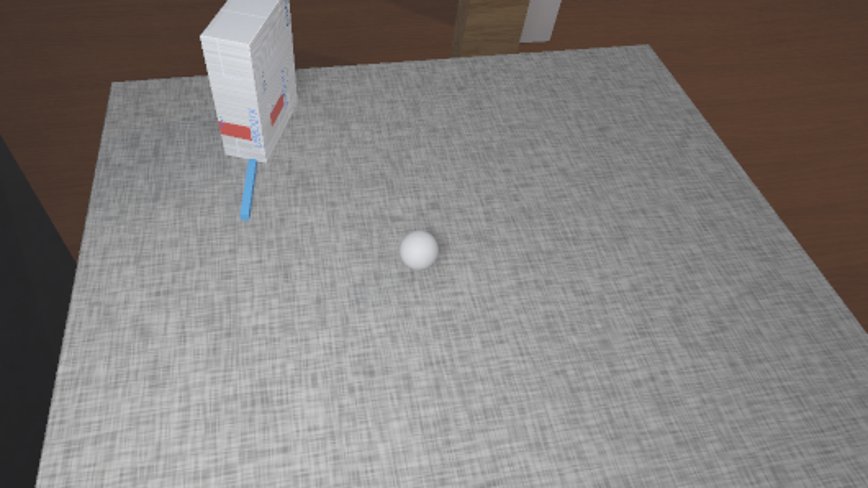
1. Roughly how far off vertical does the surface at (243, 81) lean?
0°
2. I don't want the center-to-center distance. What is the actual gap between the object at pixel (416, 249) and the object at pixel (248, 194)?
17 centimetres
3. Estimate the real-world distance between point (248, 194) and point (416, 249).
20 centimetres
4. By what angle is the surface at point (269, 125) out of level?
89°
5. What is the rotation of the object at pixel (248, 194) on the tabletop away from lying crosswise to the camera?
85°
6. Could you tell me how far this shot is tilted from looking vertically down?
37°
